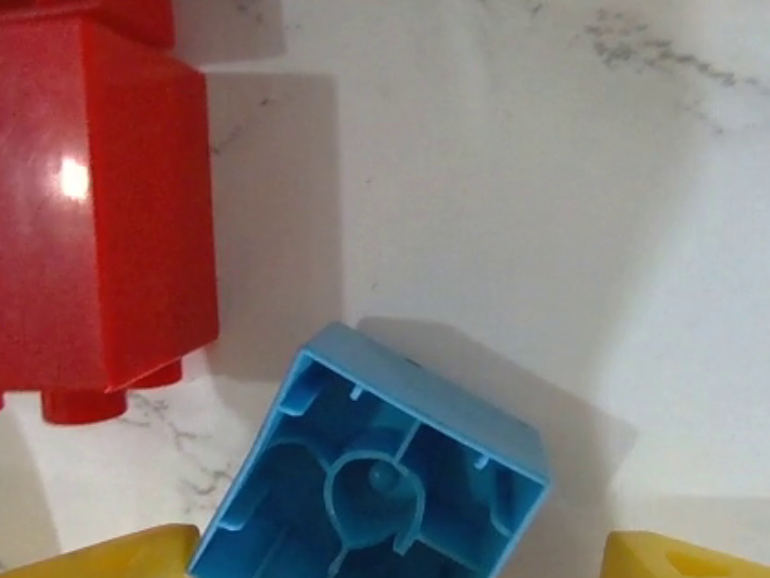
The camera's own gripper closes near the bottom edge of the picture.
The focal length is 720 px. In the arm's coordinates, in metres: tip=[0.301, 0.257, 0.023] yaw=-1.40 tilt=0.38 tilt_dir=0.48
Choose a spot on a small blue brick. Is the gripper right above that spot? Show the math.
Small blue brick: pixel (386, 492)
Spot straight below the gripper: (406, 560)
Offset right in the picture ≈ -0.002 m
Offset up in the picture ≈ 0.010 m
Picture right, in the arm's axes = (cos(yaw), sin(yaw)) = (cos(-1.40), sin(-1.40)) = (0.170, -0.985)
Picture up, in the arm's axes = (-sin(yaw), cos(yaw)) = (0.985, 0.170)
Move = offset right · picture right + offset up · picture up = -0.002 · (0.170, -0.985) + 0.010 · (0.985, 0.170) = (0.010, 0.004) m
New position = tip + move = (0.301, 0.257) + (0.010, 0.004) = (0.311, 0.261) m
Length of the move = √(0.010² + 0.004²) = 0.011 m
Lined up (within 0.02 m)? 0.011 < 0.02, so yes
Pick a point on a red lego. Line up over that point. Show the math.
Red lego: pixel (17, 165)
Spot straight below the gripper: (406, 560)
Offset right in the picture ≈ -0.037 m
Offset up in the picture ≈ 0.049 m
Picture right, in the arm's axes = (cos(yaw), sin(yaw)) = (cos(-1.40), sin(-1.40)) = (0.170, -0.985)
Picture up, in the arm's axes = (-sin(yaw), cos(yaw)) = (0.985, 0.170)
Move = offset right · picture right + offset up · picture up = -0.037 · (0.170, -0.985) + 0.049 · (0.985, 0.170) = (0.042, 0.045) m
New position = tip + move = (0.301, 0.257) + (0.042, 0.045) = (0.343, 0.302) m
Length of the move = √(0.042² + 0.045²) = 0.062 m
Already lined up (within 0.02 m)? 0.062 ≥ 0.02, so no
